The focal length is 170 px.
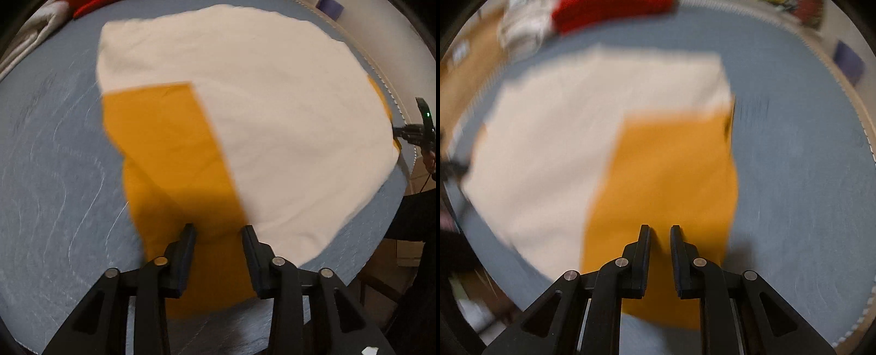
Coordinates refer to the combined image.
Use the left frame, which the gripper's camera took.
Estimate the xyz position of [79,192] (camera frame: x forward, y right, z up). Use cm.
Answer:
(12.1, -13.4, -0.8)

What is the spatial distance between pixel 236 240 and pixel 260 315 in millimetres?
94

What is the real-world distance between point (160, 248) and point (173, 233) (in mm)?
18

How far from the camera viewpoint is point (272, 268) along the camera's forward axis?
0.213 ft

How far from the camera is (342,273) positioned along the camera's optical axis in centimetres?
15.0

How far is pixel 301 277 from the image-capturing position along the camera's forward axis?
0.198 ft

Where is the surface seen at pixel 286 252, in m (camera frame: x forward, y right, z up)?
(0.140, 0.065, -0.064)

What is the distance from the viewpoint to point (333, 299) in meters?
0.042

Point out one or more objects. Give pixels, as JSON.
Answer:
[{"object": "cream-and-mustard garment", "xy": [273, 117]}]

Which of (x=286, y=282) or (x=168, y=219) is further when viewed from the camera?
(x=168, y=219)

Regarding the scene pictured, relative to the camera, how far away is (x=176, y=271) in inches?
2.57

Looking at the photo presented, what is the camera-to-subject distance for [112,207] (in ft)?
0.410

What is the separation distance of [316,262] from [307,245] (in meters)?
0.029

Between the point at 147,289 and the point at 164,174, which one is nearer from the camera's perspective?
the point at 147,289

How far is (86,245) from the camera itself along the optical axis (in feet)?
0.374

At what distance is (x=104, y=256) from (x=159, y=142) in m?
0.114

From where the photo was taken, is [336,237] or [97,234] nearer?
[97,234]

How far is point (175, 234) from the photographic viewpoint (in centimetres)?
11.2
